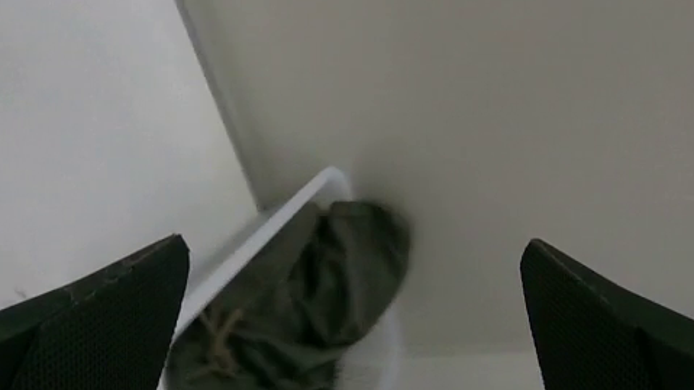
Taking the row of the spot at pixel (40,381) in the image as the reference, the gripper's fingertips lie above it.
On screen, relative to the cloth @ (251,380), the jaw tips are higher.
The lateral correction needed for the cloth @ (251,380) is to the left.
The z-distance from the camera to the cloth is 18.7 inches.
